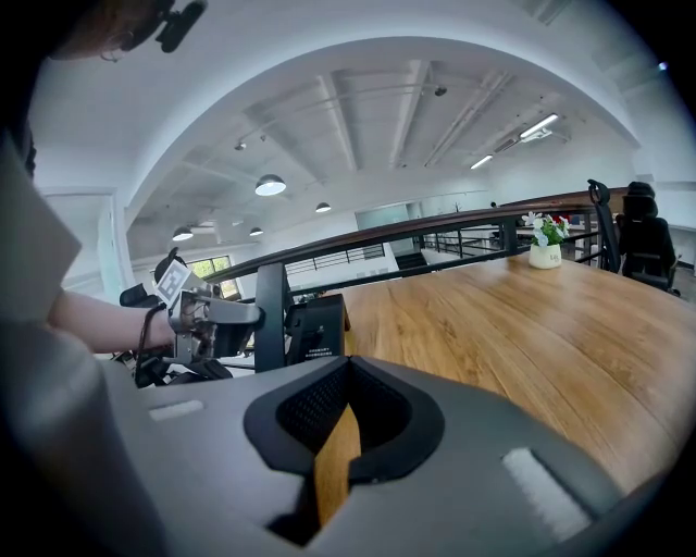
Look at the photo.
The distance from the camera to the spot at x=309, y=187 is 5.00m.
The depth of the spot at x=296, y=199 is 5.09m.
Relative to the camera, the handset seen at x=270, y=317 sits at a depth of 0.22m.
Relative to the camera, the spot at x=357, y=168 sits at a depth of 4.79m.
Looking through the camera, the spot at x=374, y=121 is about 2.86m away.
